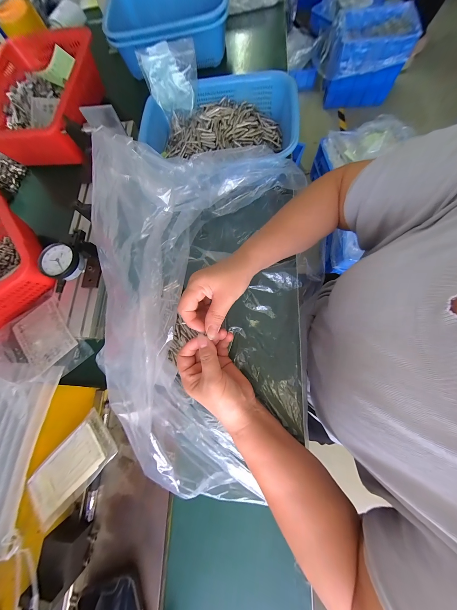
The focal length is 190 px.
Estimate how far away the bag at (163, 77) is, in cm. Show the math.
Edge pixels: (174, 40), (174, 126)
Actual size ~ 16.0 cm
Apparent size = 126 - 40 = 86 px
Distance from the camera = focal length * actual size / apparent size = 190 * 16.0 / 86 = 35.3 cm
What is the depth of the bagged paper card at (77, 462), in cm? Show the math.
Edge pixels: (107, 429), (33, 510)
Actual size ~ 15.7 cm
Apparent size = sqrt((107 - 33)**2 + (510 - 429)**2) = 110 px
Distance from the camera = focal length * actual size / apparent size = 190 * 15.7 / 110 = 27.1 cm
